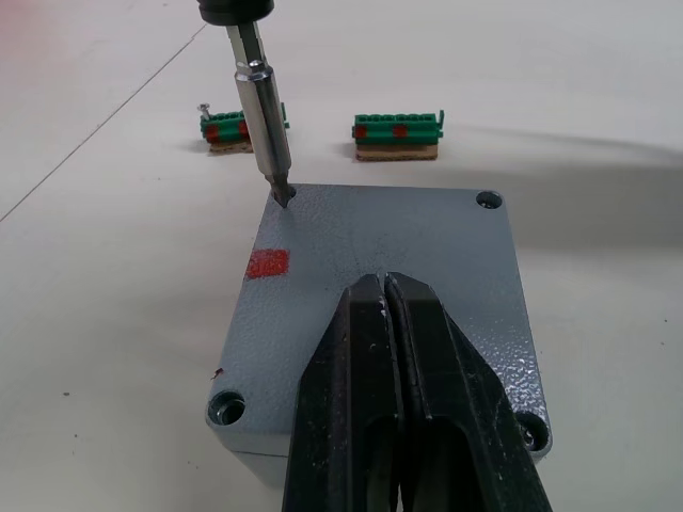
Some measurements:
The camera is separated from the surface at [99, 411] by 5.8 in.
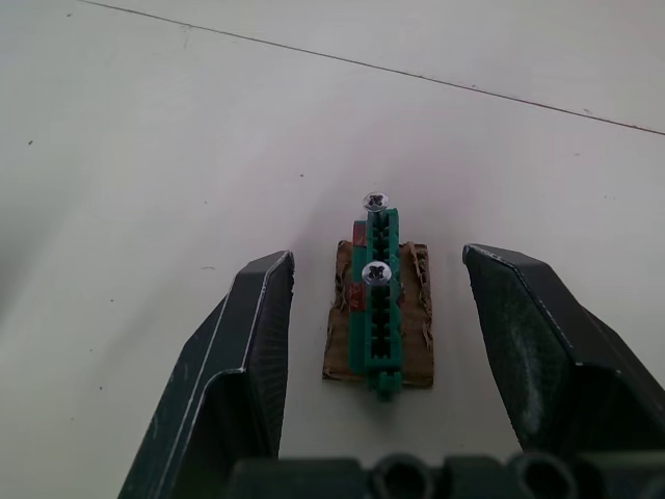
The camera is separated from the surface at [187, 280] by 4.5 in.
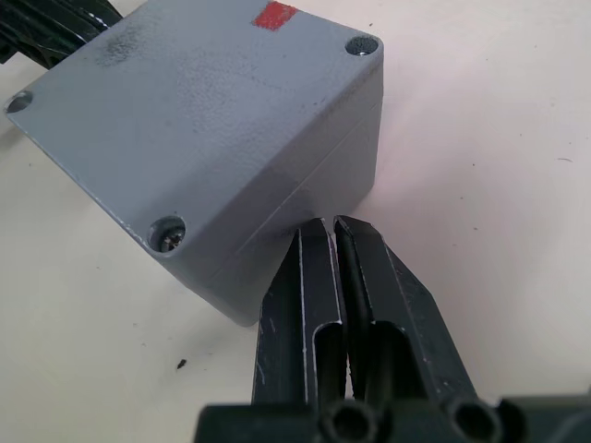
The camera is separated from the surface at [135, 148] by 3.0 in.
